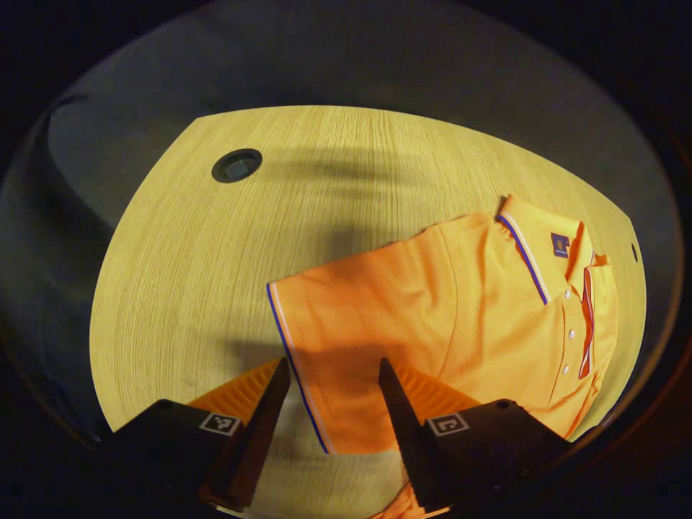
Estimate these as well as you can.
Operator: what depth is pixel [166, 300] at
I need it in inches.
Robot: 6.0 inches
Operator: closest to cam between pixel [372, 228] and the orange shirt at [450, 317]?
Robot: the orange shirt at [450, 317]
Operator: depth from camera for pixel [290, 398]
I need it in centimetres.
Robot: 13.3 centimetres
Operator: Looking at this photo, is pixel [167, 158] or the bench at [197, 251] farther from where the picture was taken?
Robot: pixel [167, 158]
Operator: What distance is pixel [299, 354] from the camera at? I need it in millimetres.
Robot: 143 millimetres
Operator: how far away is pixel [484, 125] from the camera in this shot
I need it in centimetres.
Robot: 24.4 centimetres
